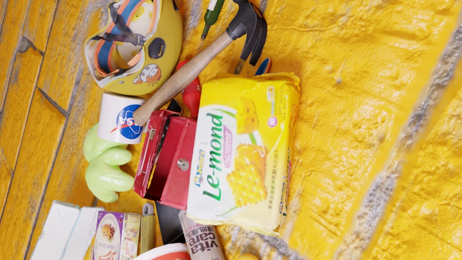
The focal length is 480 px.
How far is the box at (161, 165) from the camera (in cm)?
84.1
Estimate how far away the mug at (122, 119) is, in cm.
99.8
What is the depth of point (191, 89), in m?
0.885
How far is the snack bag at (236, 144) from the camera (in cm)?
72.5
